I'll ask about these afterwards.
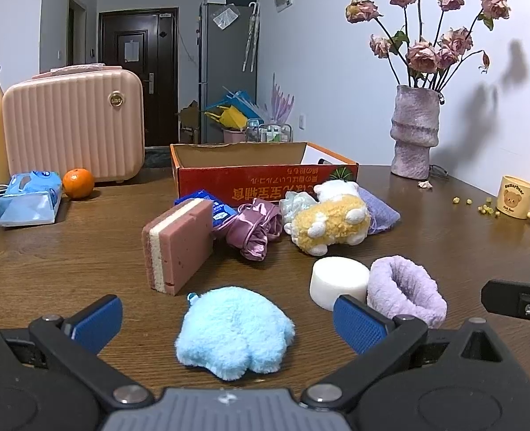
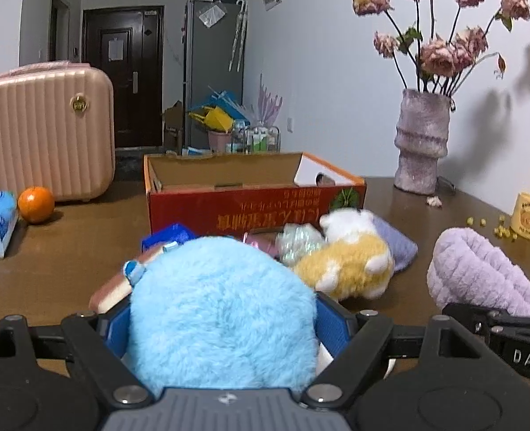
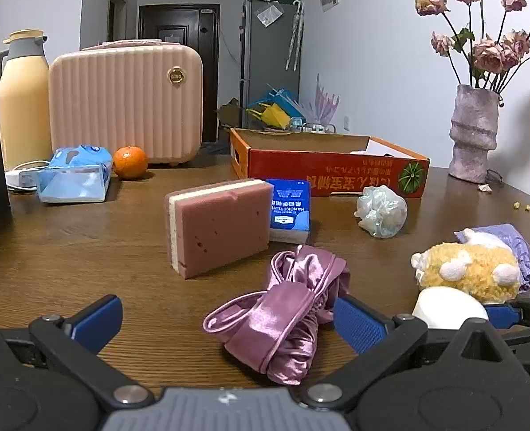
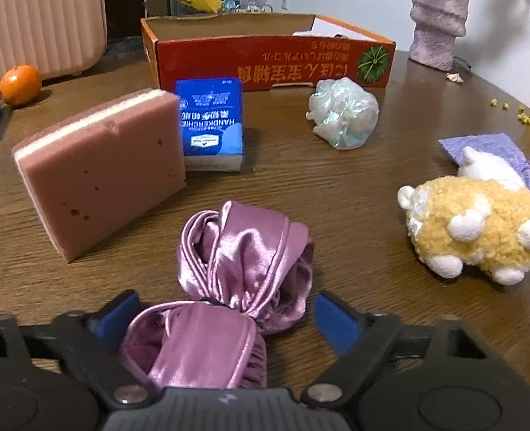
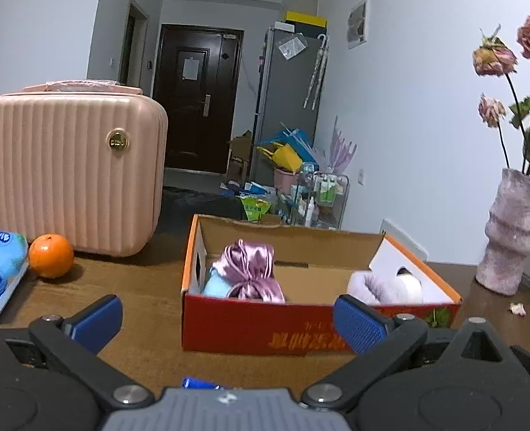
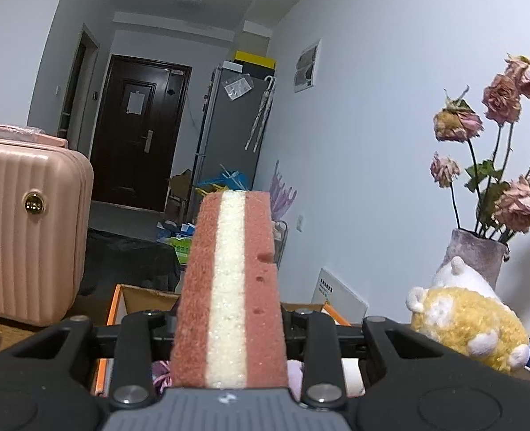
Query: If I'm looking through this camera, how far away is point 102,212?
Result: 391.6 cm.
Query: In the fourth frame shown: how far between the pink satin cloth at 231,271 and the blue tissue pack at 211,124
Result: 14.0 cm.
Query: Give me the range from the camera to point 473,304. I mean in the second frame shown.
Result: 18.4 cm.
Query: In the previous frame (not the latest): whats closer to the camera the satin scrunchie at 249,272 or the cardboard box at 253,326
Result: The cardboard box.
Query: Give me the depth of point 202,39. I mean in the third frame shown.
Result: 430.4 cm.
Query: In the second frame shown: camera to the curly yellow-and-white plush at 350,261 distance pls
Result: 30.2 cm.
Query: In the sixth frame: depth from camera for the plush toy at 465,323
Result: 14.7 cm.
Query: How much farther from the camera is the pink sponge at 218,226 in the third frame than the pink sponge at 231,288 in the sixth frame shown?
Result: 18.7 cm.
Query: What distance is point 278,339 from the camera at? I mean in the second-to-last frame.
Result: 31.6 cm.
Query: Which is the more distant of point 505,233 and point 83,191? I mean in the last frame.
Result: Point 505,233.
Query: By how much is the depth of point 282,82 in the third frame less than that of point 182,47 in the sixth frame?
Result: 109.3 cm.
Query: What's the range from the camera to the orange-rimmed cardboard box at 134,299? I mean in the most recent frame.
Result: 43.0 cm.
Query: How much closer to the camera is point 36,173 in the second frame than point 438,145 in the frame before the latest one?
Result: 71.5 cm.
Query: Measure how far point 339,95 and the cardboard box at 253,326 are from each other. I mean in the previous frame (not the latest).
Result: 242.2 cm.
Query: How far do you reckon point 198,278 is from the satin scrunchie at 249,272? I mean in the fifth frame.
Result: 7.0 cm.
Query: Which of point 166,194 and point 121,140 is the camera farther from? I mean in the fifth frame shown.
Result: Point 166,194.
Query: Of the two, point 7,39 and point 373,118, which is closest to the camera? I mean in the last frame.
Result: Point 373,118.
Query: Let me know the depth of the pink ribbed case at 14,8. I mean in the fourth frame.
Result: 29.9 cm.
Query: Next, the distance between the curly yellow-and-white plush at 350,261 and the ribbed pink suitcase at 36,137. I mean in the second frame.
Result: 51.2 cm.
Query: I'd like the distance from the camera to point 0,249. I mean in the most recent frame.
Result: 30.6 cm.
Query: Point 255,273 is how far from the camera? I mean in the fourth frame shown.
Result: 13.1 cm.
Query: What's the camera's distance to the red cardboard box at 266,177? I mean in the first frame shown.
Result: 55.0 cm.
